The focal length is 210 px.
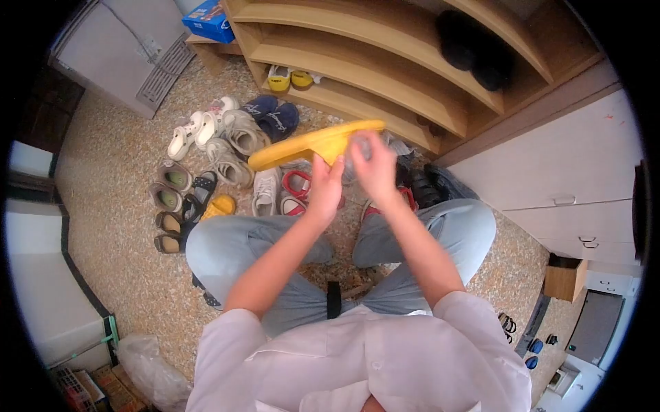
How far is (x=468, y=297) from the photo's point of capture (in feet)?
0.871

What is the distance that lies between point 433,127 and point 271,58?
633 mm

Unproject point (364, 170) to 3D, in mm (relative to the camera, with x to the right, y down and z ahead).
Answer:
(58, -65, 319)

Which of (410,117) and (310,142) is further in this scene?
(410,117)

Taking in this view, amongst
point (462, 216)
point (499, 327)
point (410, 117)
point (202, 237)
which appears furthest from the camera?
point (410, 117)

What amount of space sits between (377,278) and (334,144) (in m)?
0.467

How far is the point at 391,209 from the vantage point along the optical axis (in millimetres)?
321

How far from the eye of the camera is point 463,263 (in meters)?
0.359

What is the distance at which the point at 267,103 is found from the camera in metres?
0.720

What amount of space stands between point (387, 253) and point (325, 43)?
686 mm

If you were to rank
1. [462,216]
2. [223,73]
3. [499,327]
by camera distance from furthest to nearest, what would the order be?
[223,73]
[462,216]
[499,327]

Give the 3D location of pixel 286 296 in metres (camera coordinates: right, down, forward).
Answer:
(-0.081, 0.169, 0.400)

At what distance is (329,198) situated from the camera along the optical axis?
32.5 centimetres

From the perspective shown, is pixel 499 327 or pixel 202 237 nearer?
pixel 499 327

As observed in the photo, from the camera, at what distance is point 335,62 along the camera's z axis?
0.533m

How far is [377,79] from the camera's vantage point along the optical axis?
1.741 feet

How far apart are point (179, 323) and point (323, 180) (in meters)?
0.966

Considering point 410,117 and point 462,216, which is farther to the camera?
point 410,117

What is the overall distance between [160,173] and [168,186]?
75 millimetres

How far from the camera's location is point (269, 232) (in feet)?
1.438

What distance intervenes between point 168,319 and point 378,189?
107.4 cm

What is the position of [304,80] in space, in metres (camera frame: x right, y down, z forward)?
(-0.080, -0.476, 0.652)

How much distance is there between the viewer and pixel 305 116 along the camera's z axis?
2.506ft
